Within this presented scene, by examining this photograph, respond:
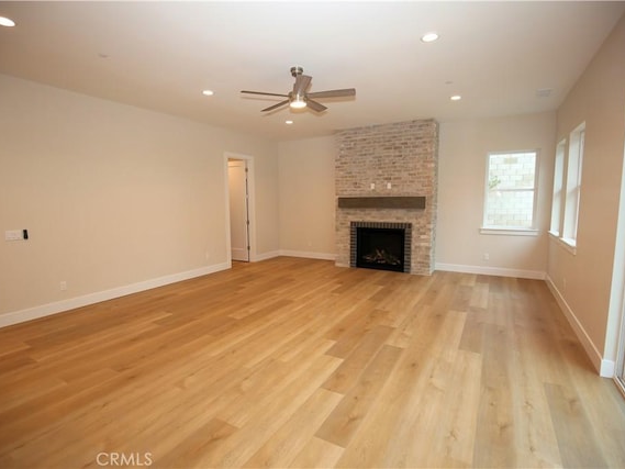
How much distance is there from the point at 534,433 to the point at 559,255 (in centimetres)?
336

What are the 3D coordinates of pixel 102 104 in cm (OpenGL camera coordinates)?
(-293, 181, -448)

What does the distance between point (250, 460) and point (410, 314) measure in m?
2.71

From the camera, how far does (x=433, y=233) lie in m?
6.11

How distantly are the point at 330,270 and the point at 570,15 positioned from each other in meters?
4.94

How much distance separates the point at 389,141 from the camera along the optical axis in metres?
6.16

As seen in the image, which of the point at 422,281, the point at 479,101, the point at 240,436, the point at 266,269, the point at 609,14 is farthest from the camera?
the point at 266,269

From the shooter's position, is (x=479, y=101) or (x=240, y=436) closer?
(x=240, y=436)

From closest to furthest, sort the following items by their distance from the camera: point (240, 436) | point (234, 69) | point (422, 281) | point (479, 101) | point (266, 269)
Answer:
point (240, 436), point (234, 69), point (479, 101), point (422, 281), point (266, 269)

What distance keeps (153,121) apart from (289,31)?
3379 mm

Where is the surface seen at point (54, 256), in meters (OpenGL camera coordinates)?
(-3.29, -0.28, -4.09)

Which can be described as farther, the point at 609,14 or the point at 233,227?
the point at 233,227

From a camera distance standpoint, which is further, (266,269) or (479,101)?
(266,269)

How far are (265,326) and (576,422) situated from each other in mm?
2768

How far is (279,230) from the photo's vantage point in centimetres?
824

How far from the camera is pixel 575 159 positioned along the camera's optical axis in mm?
4263

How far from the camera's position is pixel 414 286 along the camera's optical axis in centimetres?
527

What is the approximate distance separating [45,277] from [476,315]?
5.39m

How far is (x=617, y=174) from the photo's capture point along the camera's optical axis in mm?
2502

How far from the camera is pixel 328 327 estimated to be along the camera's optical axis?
3636 millimetres

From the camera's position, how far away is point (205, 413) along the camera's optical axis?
2206 millimetres

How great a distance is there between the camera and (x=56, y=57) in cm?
316

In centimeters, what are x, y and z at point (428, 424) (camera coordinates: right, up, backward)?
(76, -124, -209)
